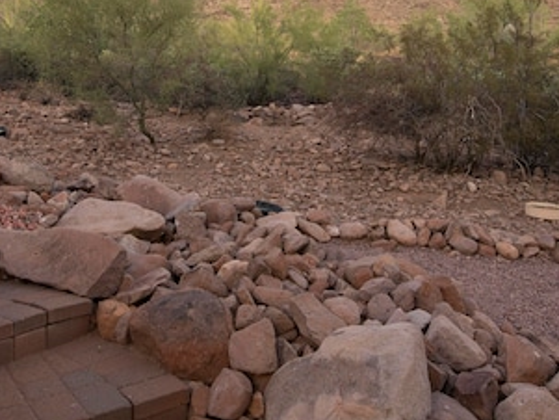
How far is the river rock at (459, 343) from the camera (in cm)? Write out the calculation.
Edge pixels: (431, 318), (486, 364)
True span ≈ 35.7 cm
Span in pixels = √((486 − 431)² + (364 − 318)²) = 72 px
Focal length ≈ 660 px
Distance from the camera = focal length × true span ÷ span in pixels = 660 × 35.7 ÷ 72 = 327.3 cm
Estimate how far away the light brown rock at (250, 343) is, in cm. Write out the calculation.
Edge pixels: (262, 318), (262, 375)
True span ≈ 26.9 cm
Span in pixels = 375 − 318 = 57 px
Distance from the camera = focal length × true span ÷ span in pixels = 660 × 26.9 ÷ 57 = 311.5 cm
